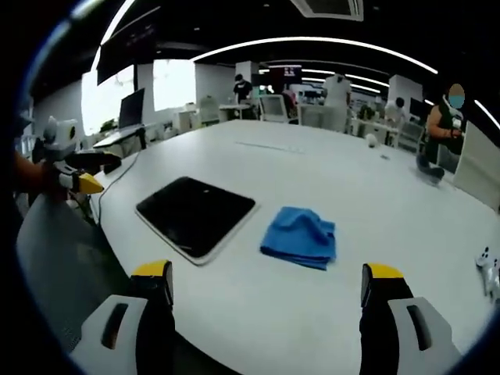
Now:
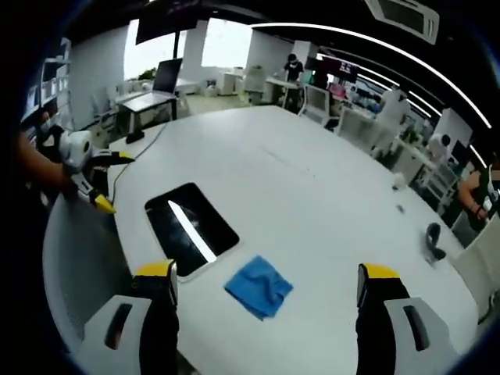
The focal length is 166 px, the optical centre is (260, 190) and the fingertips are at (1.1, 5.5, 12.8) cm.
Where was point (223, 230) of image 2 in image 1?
[234, 201]
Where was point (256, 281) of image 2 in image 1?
[295, 226]
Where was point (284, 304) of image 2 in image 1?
[338, 243]
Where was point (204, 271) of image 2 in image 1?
[227, 244]
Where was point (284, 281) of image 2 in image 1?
[323, 221]
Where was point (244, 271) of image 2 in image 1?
[276, 223]
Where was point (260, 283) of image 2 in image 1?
[301, 227]
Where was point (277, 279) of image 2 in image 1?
[317, 217]
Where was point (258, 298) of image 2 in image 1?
[306, 243]
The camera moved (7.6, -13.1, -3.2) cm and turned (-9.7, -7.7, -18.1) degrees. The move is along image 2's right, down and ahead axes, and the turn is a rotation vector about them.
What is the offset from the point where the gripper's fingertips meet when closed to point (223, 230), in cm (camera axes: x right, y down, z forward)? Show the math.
In image 1: (234, 201)
Lens distortion: small
With the camera's turn undone = (234, 201) rotated by (9.7, 7.7, 18.1) degrees = (258, 168)
Shift in y = 168 − 230 = -62 px
Pixels from centre = 168 − 190 = -22 px
Depth = (focal length × move down − pixels from centre × move ahead) / shift = (166 × (-13.1) − (-22) × (-3.2)) / (-62) = (-2174.6 − 70.4) / (-62) = -2245 / (-62) = 36.2 cm
Right of the camera ≈ -8.2 cm
Down from the camera ≈ 9.1 cm
Offset = (right, down, depth) − fingertips = (-8.2, 9.1, 36.2) − (1.1, 5.5, 12.8) = (-9.3, 3.6, 23.4) cm
Between the fingers? no
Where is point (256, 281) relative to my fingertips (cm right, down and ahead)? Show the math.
In image 1: (295, 226)
Lens distortion: too large to triangulate
Estimated depth ≈ 27.0 cm
Right of the camera ≈ -0.6 cm
Down from the camera ≈ 16.6 cm
Offset = (right, down, depth) − fingertips = (-0.6, 16.6, 27.0) − (1.1, 5.5, 12.8) = (-1.7, 11.1, 14.2) cm
Between the fingers? no
